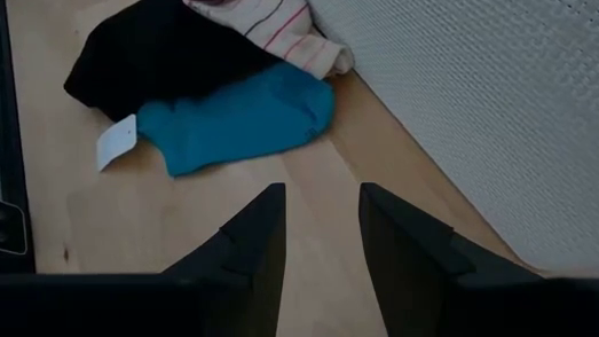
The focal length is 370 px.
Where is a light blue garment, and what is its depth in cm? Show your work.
Position in the image: (267, 112)
Opposite edges: (155, 144), (332, 91)
Span in the image = √((332 − 155)² + (144 − 91)²) = 185 px
True span ≈ 15.9 cm
Distance from the camera = focal length × true span / span in the image = 370 × 15.9 / 185 = 31.8 cm
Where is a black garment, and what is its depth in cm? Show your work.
Position in the image: (160, 54)
Opposite edges: (136, 3), (183, 97)
Span in the image = √((183 − 136)² + (97 − 3)²) = 105 px
True span ≈ 9.8 cm
Distance from the camera = focal length × true span / span in the image = 370 × 9.8 / 105 = 34.5 cm
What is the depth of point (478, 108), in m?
0.202
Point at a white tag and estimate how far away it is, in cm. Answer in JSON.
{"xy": [117, 141], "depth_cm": 32.2}
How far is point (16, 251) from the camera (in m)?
0.270
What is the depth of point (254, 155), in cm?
30.9
